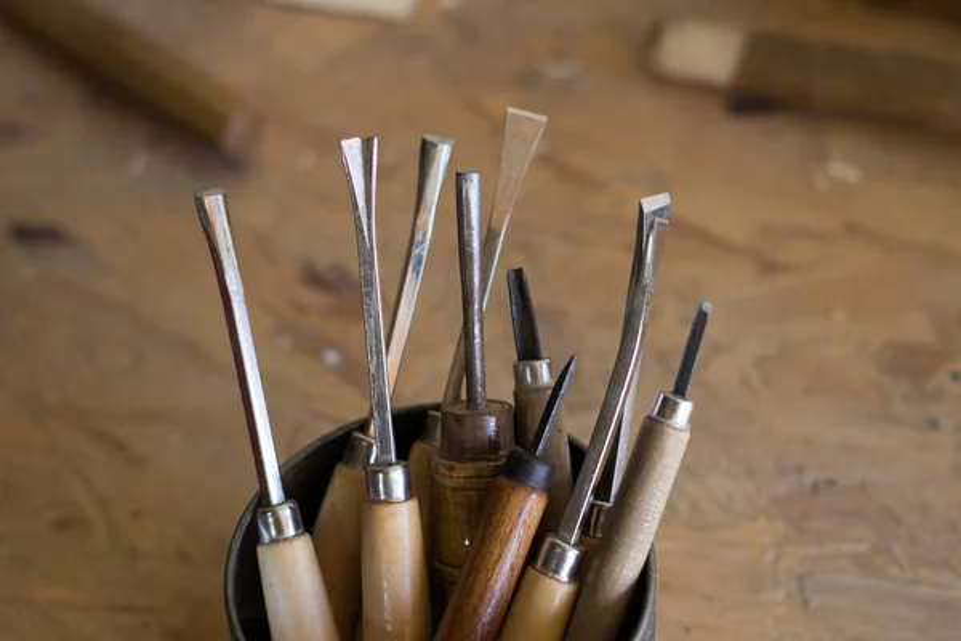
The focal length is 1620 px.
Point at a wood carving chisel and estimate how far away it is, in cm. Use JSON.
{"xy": [466, 417], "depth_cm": 44.2}
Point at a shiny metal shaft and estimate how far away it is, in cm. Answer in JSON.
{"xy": [622, 364], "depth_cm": 41.9}
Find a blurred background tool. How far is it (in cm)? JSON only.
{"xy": [495, 233], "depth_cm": 47.5}
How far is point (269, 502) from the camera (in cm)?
43.5
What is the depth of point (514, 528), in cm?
42.3
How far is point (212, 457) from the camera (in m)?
0.615
